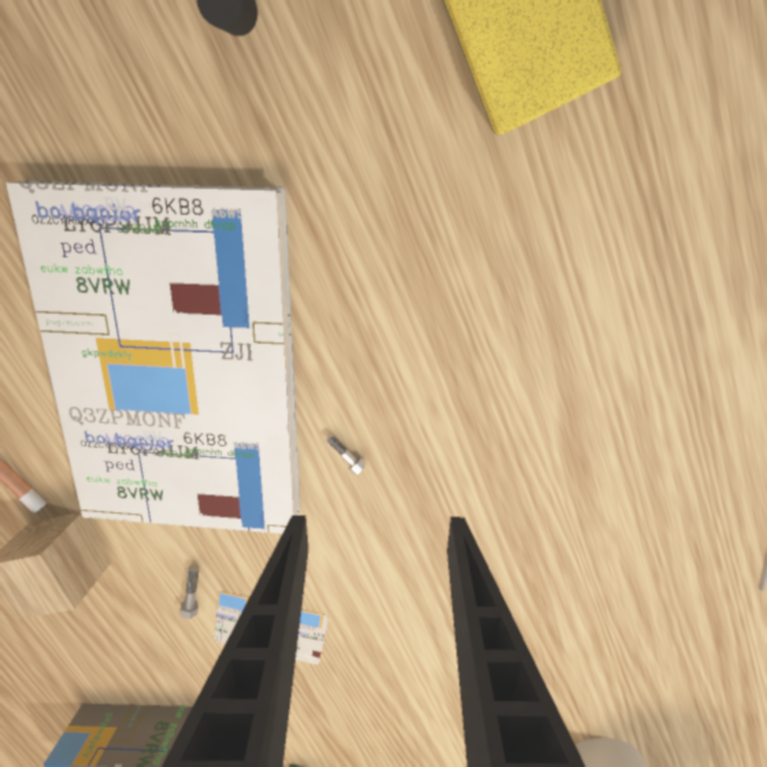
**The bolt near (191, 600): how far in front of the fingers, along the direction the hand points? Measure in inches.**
Around 7.4 inches.

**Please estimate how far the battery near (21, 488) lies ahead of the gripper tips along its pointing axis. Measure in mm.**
Around 216 millimeters.

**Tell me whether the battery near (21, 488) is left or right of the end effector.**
Left.

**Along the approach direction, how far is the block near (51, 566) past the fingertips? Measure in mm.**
Around 170 millimeters.

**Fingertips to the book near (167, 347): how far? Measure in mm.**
Around 260 millimeters.

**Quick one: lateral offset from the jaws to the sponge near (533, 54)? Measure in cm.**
6.6 centimeters to the right.

